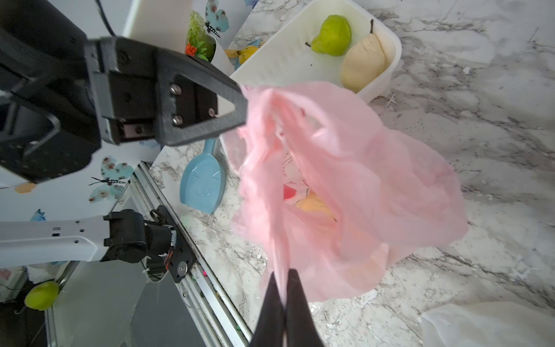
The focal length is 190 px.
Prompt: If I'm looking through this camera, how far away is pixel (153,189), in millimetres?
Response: Around 587mm.

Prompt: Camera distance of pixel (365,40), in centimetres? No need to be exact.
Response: Around 33cm.

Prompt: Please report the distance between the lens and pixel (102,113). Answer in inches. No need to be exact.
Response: Around 5in.

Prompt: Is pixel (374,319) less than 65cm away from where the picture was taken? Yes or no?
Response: Yes.

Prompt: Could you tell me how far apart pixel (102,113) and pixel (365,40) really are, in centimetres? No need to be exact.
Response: Around 38cm.

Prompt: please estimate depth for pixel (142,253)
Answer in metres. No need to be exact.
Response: Around 0.40m.

